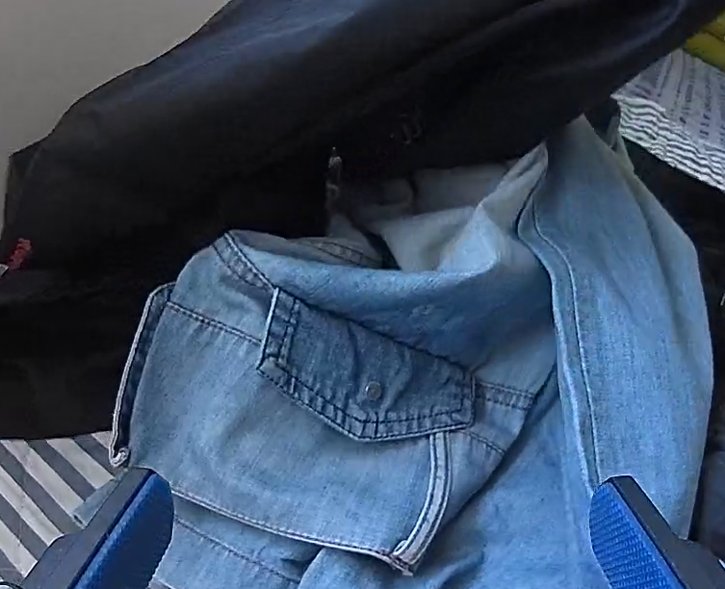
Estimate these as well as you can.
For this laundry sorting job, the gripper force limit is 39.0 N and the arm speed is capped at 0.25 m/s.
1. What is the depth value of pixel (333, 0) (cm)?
Measured from the camera, pixel (333, 0) is 21 cm away.
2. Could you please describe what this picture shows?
A gripper with blue-padded fingers is positioned over a pile of clothes, with a light blue denim garment in front of black fabric and some striped cloth around the edges.
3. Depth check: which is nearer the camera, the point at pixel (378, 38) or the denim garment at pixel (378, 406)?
Between the point at pixel (378, 38) and the denim garment at pixel (378, 406), the lens is nearest to the point at pixel (378, 38).
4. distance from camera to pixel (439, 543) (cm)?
Measured from the camera, pixel (439, 543) is 24 cm away.
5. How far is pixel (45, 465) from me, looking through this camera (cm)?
The range from the camera to pixel (45, 465) is 27 cm.
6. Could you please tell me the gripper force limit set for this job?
39.0 N
